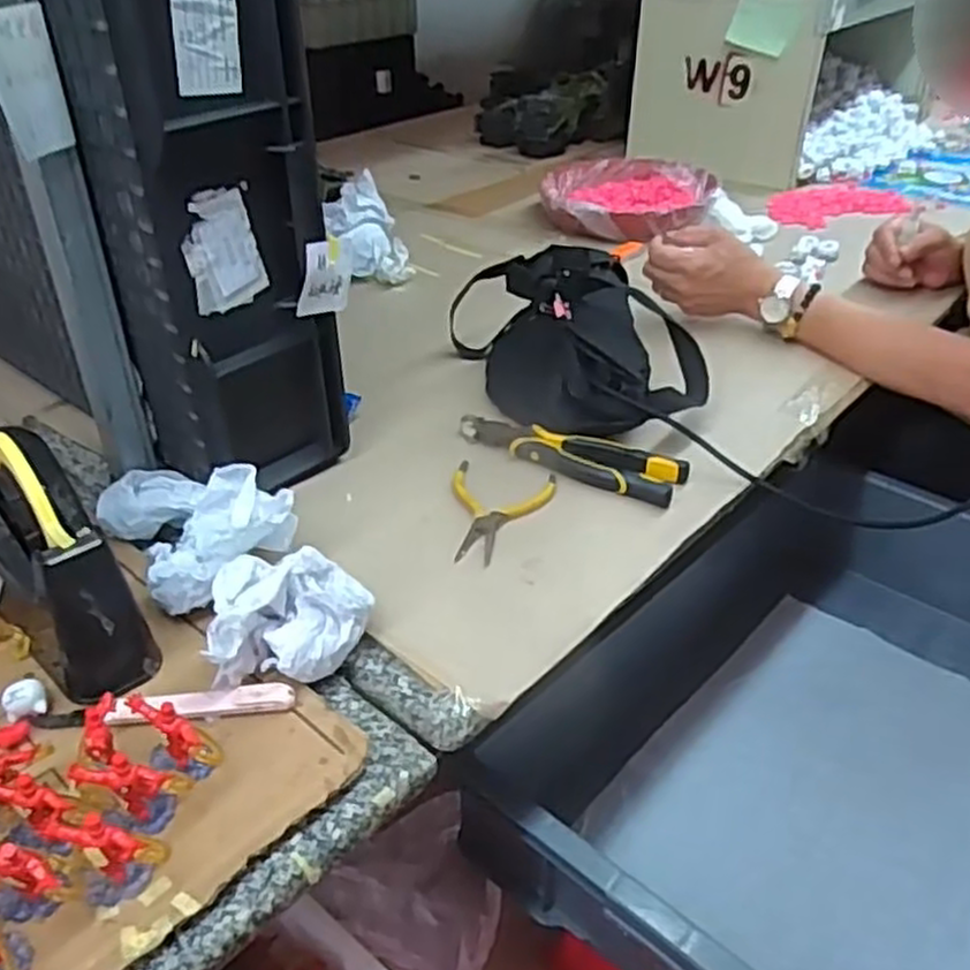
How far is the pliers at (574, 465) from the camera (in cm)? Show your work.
Edge pixels: (459, 425), (681, 486)
Actual span across the line of sight: about 19.3 cm
Span in pixels = sqrt((681 - 459)^2 + (486 - 425)^2) = 230 px
Focal length: about 870 px
Depth = focal length * actual span / span in pixels = 870 * 19.3 / 230 = 73.0 cm
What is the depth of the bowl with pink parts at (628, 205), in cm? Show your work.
Edge pixels: (540, 199), (711, 199)
Actual span across the line of sight: about 24.9 cm
Span in pixels = 711 - 540 = 171 px
Depth = focal length * actual span / span in pixels = 870 * 24.9 / 171 = 126.7 cm
